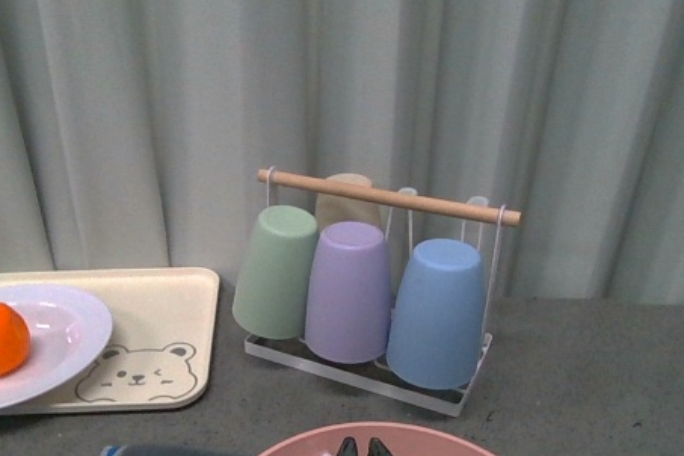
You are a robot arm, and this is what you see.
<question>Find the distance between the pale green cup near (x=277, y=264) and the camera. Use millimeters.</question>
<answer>527 mm</answer>
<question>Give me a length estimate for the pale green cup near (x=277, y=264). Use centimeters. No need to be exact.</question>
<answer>12 cm</answer>
